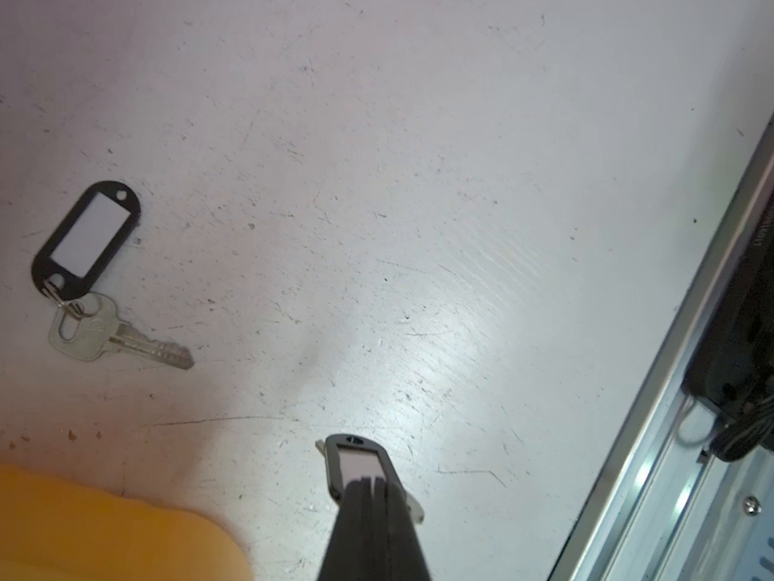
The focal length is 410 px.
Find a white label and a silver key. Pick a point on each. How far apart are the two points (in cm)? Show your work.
White label: pixel (101, 219), depth ≈ 16.0 cm
Silver key: pixel (101, 333), depth ≈ 15.9 cm
Offset in the image plane ≈ 4.2 cm
Depth offset = 16.0 − 15.9 = 0.1 cm
Distance = √(offset in the image plane² + depth offset²) = √(4.2² + 0.1²) = 4.2 cm
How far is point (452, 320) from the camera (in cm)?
19.1
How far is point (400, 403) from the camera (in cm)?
18.5
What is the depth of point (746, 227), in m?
0.222
